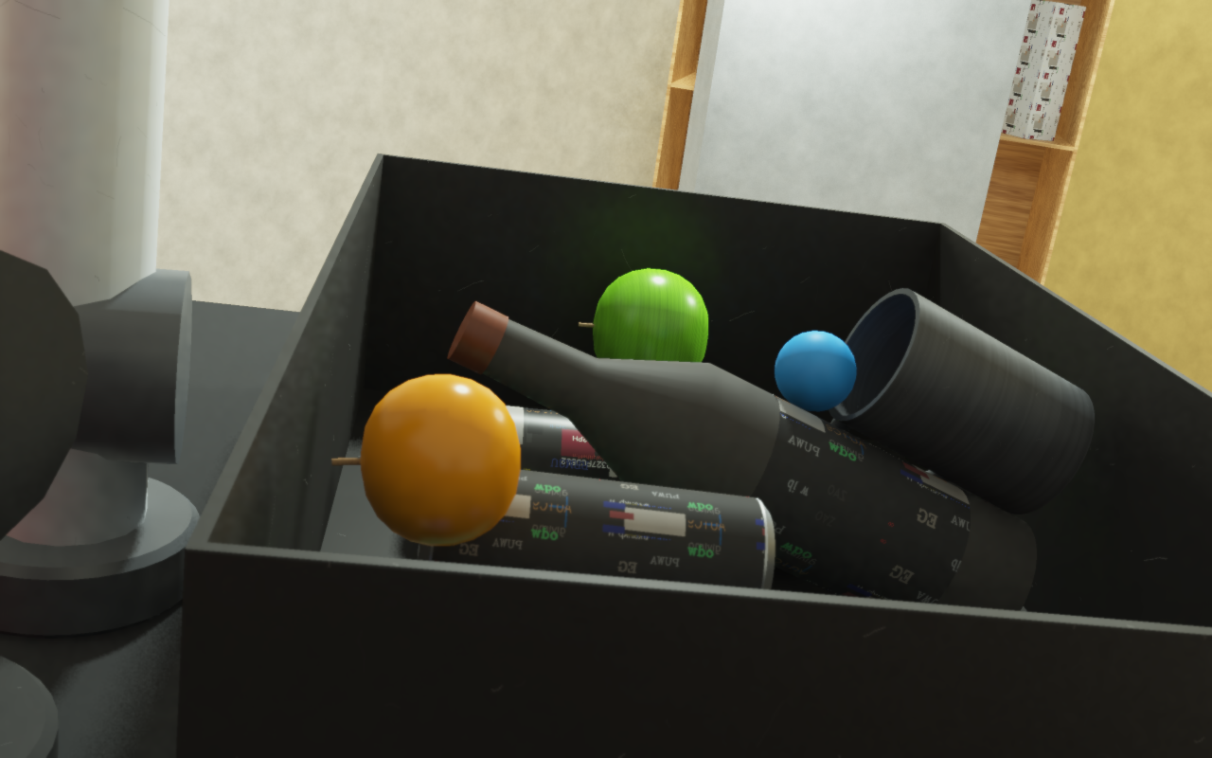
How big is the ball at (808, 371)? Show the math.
Actual size ≈ 3.9 cm
Edge pixels: (775, 371), (856, 371)
Apparent size = 856 - 775 = 81 px
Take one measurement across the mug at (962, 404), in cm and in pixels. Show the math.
Actual size ≈ 7.2 cm
Edge pixels: (928, 472), (995, 339)
Apparent size = √((995 - 928)² + (472 - 339)²) = 149 px
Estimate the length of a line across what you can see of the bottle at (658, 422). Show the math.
Actual size ≈ 30.4 cm
Edge pixels: (461, 324), (1023, 605)
Apparent size = √((1023 - 461)² + (605 - 324)²) = 628 px
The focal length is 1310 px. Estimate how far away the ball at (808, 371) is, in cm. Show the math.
Distance = focal length · actual size / apparent size = 1310 · 3.9 / 81 = 63.1 cm
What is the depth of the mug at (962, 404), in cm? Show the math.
Distance = focal length · actual size / apparent size = 1310 · 7.2 / 149 = 63.3 cm
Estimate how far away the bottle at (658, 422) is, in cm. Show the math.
Distance = focal length · actual size / apparent size = 1310 · 30.4 / 628 = 63.4 cm
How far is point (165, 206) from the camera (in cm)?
313.4
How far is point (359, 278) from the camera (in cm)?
76.8
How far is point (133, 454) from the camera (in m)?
0.584
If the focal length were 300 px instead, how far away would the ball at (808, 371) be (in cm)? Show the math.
Distance = focal length · actual size / apparent size = 300 · 3.9 / 81 = 14.4 cm
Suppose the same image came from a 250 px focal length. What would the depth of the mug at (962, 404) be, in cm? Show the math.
Distance = focal length · actual size / apparent size = 250 · 7.2 / 149 = 12.1 cm
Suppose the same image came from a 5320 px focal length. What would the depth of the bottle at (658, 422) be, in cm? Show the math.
Distance = focal length · actual size / apparent size = 5320 · 30.4 / 628 = 257.5 cm
